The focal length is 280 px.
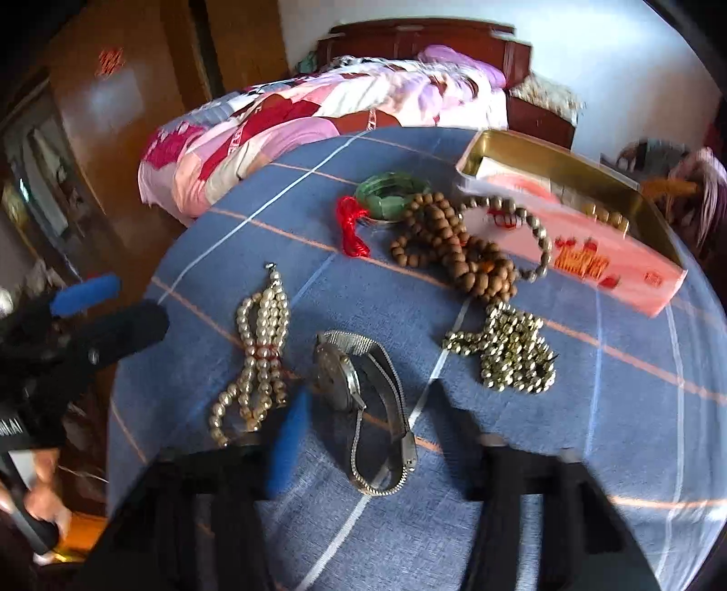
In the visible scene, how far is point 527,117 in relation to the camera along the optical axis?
131.2cm

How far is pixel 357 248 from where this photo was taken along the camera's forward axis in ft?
0.57

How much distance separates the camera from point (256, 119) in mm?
642

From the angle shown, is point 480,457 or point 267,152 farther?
point 267,152

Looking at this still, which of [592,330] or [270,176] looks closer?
[592,330]

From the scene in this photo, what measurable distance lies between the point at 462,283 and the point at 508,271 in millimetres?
27

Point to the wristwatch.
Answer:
[359,391]

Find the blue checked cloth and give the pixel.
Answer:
(591, 432)

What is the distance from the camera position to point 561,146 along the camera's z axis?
1.30 metres

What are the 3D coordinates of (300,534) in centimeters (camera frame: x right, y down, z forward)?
(-2.6, 8.9, 8.4)

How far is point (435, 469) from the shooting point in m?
0.10

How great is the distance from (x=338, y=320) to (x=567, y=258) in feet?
0.51

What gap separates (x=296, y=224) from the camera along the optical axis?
202 mm

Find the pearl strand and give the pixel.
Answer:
[259, 359]

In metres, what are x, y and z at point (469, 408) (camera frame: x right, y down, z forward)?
(0.046, 0.043, 0.115)

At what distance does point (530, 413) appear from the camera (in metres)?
0.11

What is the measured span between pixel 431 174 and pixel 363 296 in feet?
0.53

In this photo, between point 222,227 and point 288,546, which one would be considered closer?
point 288,546

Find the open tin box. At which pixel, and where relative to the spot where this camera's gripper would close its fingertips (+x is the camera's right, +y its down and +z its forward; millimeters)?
(568, 227), offset (124, -89, 5)

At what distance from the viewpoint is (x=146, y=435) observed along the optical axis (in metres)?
0.10

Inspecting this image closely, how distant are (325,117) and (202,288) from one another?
0.56m
